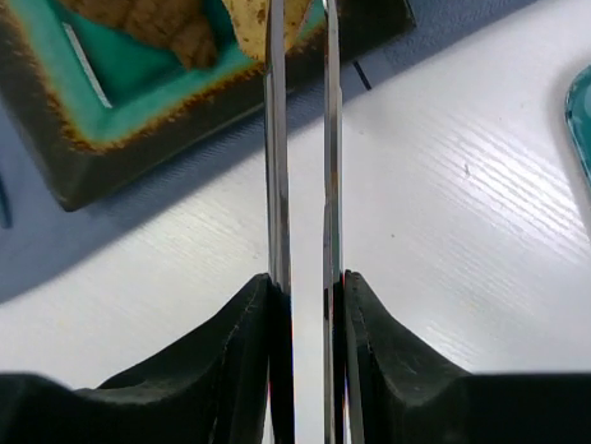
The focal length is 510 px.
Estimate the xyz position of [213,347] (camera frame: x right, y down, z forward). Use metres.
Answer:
(-0.014, 0.022, 0.091)

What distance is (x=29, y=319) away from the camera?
320mm

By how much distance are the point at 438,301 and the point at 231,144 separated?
0.457ft

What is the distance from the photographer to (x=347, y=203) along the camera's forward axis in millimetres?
273

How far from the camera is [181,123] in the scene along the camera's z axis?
25.9 centimetres

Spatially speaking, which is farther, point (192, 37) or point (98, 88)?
point (98, 88)

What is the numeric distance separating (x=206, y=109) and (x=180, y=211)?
2.55 inches

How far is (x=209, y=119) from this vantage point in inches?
9.98

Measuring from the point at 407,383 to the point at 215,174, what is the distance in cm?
22.2

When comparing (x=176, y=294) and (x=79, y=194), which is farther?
(x=176, y=294)

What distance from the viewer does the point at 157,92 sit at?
268 mm

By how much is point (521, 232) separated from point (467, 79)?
8.5 cm

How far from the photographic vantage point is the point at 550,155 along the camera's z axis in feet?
0.819

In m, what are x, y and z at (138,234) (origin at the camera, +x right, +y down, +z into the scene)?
(-0.090, 0.007, 0.297)

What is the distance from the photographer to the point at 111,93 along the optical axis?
273mm

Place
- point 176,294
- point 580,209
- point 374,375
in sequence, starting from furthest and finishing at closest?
point 176,294 > point 580,209 > point 374,375

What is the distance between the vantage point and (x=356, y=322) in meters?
0.103

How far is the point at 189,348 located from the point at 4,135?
0.866 ft

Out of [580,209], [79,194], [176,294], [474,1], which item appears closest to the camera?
[474,1]

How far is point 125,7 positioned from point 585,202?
0.792 ft

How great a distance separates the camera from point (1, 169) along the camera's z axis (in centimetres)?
30.2

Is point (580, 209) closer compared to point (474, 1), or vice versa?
point (474, 1)

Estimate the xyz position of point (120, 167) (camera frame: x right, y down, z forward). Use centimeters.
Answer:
(-9.1, -2.8, 26.8)
